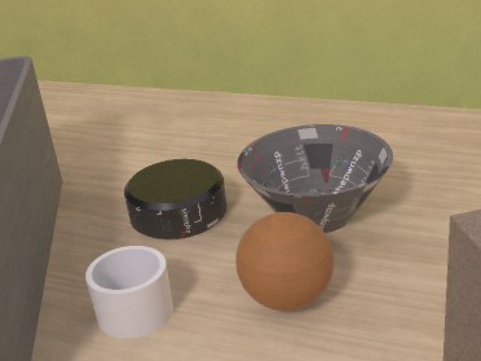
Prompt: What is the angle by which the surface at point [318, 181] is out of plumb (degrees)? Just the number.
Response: 32

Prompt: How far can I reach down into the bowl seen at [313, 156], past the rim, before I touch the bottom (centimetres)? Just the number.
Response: 4.7

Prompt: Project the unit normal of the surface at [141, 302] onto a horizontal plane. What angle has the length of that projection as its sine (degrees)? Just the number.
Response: 89

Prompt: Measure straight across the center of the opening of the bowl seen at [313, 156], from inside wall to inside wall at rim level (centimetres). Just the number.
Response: 11.6

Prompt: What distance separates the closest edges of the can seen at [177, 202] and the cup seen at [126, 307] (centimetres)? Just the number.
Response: 6.1

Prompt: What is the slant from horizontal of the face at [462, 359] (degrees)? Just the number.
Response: 90

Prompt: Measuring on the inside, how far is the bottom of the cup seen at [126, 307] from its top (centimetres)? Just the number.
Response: 3.6

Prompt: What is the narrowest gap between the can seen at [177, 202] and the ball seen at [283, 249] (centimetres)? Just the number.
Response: 8.0

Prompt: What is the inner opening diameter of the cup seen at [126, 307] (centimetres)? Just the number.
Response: 4.7

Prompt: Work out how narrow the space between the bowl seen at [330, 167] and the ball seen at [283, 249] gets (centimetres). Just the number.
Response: 2.3

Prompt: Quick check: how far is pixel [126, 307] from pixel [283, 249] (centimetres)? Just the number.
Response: 11.2

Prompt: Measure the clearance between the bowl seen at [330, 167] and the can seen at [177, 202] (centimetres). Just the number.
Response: 2.5

